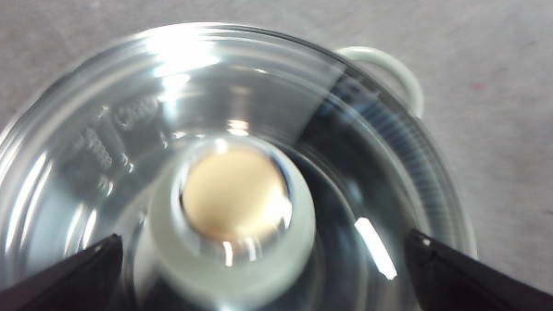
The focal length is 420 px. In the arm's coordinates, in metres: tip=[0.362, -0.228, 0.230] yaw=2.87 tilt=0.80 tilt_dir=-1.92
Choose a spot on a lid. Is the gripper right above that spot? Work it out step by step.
Lid: at (212, 206)
Spot straight below the gripper: (256, 271)
Offset right in the image ≈ -0.018 m
Offset up in the image ≈ 0.021 m
Image right, in the arm's axes = (cos(yaw), sin(yaw)) = (cos(2.87), sin(2.87)) = (-0.963, 0.268)
Image up, in the arm's axes = (-sin(yaw), cos(yaw)) = (-0.268, -0.963)
Move = offset right × image right + offset up × image up = -0.018 × (-0.963, 0.268) + 0.021 × (-0.268, -0.963) = (0.012, -0.025) m
Goal = tip + move = (0.362, -0.228) + (0.012, -0.025) = (0.374, -0.253) m
Length of the move = √(0.012² + (-0.025)²) = 0.028 m
Lined up (within 0.02 m)? 0.028 ≥ 0.02, so no
